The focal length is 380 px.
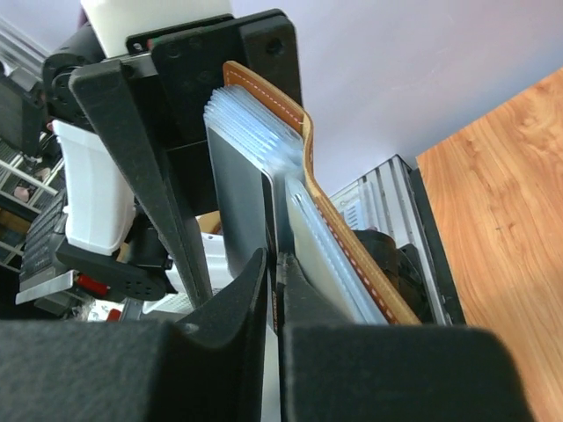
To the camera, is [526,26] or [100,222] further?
[526,26]

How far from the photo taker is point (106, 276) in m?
0.42

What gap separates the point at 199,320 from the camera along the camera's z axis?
0.08m

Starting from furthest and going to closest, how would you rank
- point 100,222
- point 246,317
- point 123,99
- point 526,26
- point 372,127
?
point 372,127
point 526,26
point 100,222
point 123,99
point 246,317

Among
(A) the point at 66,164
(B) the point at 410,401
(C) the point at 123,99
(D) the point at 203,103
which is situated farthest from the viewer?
(A) the point at 66,164

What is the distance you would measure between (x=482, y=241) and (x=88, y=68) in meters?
0.47

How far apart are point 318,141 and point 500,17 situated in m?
0.33

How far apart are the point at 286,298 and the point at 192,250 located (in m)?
0.09

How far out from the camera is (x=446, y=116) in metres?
0.63

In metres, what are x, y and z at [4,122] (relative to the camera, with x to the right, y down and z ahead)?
(-0.442, -0.141, 0.610)

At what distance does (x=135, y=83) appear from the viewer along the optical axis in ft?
0.52

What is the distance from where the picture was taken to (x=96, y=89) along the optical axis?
5.88 inches

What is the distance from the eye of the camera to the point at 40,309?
400.9cm

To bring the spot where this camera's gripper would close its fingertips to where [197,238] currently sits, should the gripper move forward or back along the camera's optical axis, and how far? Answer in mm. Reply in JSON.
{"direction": "forward", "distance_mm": 35}

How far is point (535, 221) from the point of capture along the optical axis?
1.417 feet

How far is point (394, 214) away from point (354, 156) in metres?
0.15

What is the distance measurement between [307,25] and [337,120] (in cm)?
16.5

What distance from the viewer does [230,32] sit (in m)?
0.16

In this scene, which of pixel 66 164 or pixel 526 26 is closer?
pixel 66 164

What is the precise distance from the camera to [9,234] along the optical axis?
4098 mm

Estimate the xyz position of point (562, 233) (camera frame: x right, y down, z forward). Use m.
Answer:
(0.307, 0.024, 0.402)

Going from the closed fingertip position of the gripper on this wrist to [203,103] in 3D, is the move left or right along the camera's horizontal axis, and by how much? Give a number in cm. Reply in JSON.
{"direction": "left", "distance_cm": 3.3}

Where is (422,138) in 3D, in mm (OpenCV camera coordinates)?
(250, -128, 660)

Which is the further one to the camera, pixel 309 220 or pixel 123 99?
pixel 123 99

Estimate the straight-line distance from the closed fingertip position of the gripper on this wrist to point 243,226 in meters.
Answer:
0.03

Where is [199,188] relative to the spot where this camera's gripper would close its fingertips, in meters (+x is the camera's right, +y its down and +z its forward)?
(-0.041, -0.030, 0.052)

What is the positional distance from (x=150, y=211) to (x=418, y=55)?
20.88 inches
